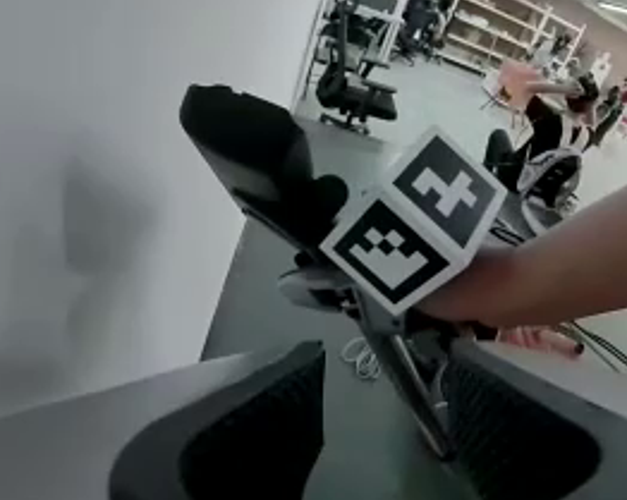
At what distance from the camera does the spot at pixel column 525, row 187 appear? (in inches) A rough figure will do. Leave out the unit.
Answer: 78
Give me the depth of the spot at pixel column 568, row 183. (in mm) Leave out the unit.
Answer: 1927
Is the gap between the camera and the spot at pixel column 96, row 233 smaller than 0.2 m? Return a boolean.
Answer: false
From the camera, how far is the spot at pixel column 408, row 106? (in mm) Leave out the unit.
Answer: 3652
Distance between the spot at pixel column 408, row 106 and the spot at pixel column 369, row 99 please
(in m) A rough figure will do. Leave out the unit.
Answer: 1.73
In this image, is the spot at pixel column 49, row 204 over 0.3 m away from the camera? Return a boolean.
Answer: false
